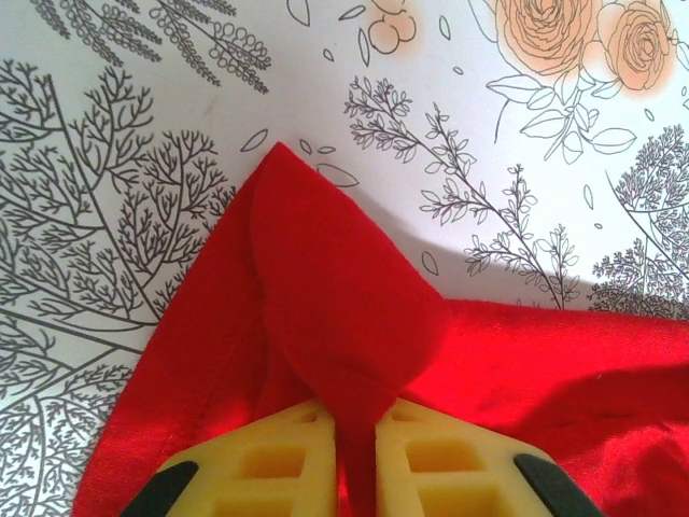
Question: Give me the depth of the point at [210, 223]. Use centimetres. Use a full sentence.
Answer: The z-distance from the camera to the point at [210, 223] is 9.3 centimetres.

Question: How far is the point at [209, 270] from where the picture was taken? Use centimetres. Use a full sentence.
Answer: From where the picture was taken, the point at [209, 270] is about 9.3 centimetres away.

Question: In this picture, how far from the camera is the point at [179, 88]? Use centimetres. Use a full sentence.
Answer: In camera coordinates, the point at [179, 88] has a depth of 8.7 centimetres.

